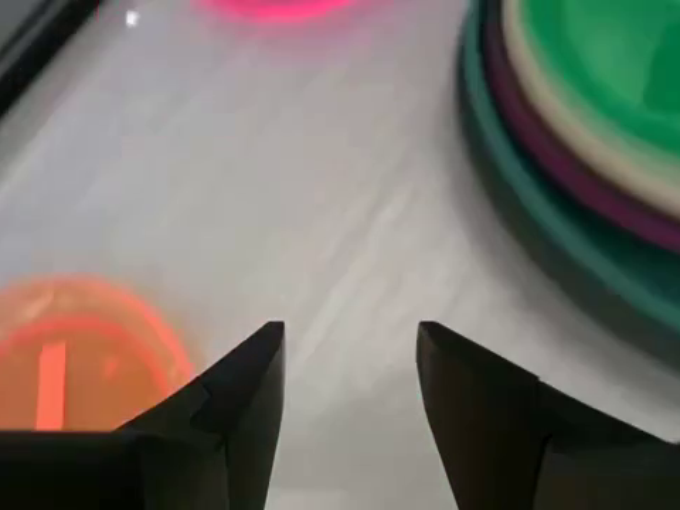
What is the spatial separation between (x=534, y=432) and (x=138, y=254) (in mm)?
203

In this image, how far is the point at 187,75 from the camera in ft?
0.818

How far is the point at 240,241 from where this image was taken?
0.216 m

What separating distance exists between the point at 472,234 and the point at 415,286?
34 millimetres

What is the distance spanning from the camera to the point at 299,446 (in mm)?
186

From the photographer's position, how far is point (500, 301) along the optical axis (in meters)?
0.195

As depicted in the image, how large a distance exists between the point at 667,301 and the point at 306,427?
0.464 feet

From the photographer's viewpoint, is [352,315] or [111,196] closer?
[352,315]

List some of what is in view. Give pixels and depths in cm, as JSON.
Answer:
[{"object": "orange plate", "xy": [36, 370], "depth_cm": 20.6}]

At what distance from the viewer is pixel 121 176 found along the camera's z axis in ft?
0.771

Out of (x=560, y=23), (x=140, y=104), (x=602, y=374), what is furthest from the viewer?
(x=140, y=104)

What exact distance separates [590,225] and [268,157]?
0.477 ft

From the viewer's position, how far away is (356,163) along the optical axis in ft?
0.728

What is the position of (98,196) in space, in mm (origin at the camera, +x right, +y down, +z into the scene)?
(-128, -31, 233)

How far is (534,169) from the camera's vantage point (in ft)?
0.641

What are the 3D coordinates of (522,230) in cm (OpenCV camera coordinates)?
(7.8, -1.1, 20.3)

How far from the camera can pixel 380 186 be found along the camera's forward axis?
217 millimetres
